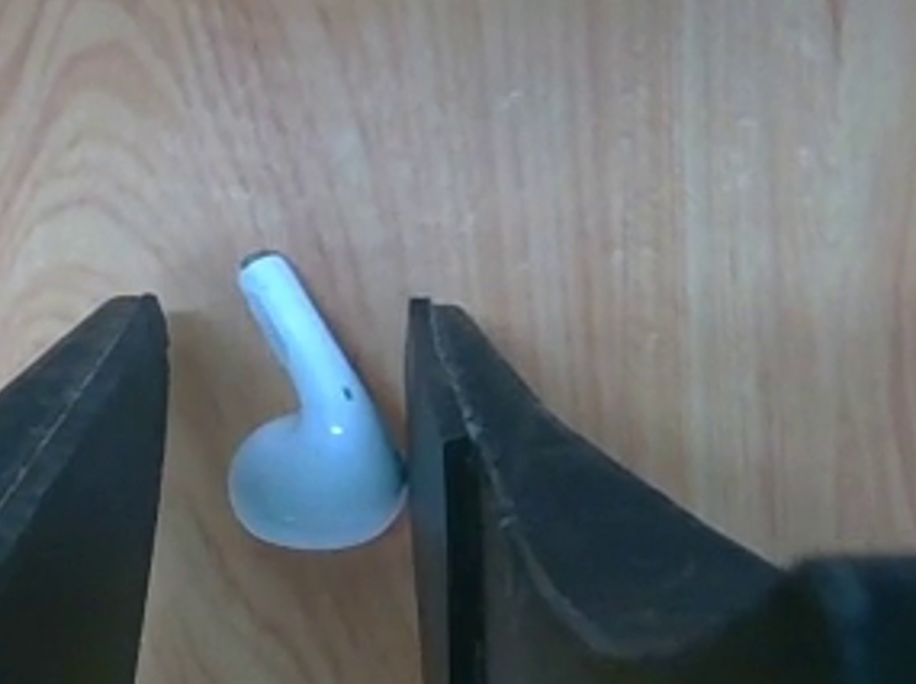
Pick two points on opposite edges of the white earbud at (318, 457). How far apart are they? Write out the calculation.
Real span ≈ 2.7 cm
Opposite edges: (318, 303), (318, 550)
Apparent span = 550 − 303 = 247 px
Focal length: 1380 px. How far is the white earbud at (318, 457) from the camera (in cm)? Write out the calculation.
Distance from the camera = focal length × real span ÷ apparent span = 1380 × 2.7 ÷ 247 = 15.1 cm
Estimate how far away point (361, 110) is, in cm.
15.6
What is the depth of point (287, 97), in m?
0.157
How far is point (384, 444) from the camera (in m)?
0.151
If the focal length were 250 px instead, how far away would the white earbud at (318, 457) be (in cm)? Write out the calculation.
Distance from the camera = focal length × real span ÷ apparent span = 250 × 2.7 ÷ 247 = 2.7 cm
